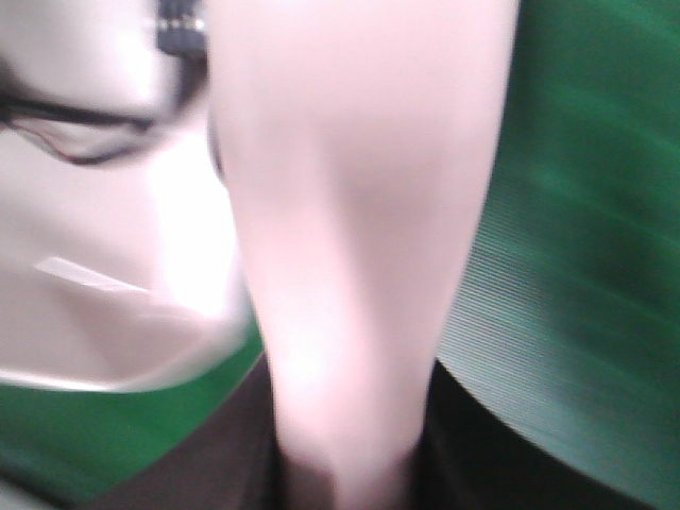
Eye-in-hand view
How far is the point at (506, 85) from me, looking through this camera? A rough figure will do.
19cm

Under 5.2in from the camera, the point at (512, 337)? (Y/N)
N

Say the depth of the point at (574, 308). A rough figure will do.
17cm

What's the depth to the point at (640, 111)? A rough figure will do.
14cm

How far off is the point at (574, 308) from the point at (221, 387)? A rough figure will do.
12cm

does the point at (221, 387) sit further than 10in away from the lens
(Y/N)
N

